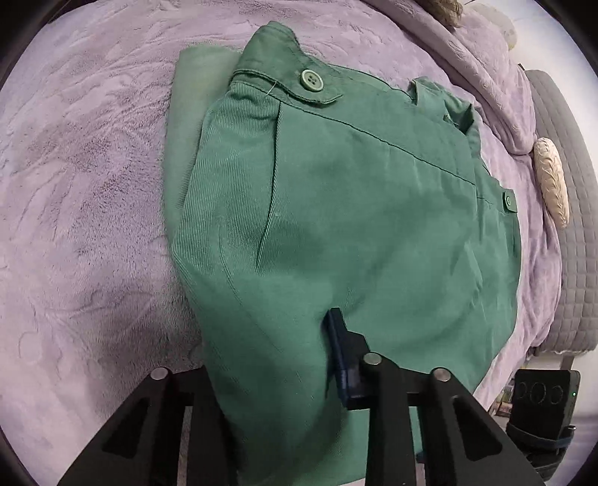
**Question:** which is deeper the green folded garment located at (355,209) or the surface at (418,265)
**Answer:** The surface at (418,265).

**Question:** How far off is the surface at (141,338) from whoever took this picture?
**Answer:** 3.3 inches.

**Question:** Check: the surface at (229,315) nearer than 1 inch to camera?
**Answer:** No.

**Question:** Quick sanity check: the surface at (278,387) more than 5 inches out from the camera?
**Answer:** No.

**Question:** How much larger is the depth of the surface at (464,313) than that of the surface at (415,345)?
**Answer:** 1.0 inches.

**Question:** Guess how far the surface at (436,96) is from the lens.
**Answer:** 7.2 inches.

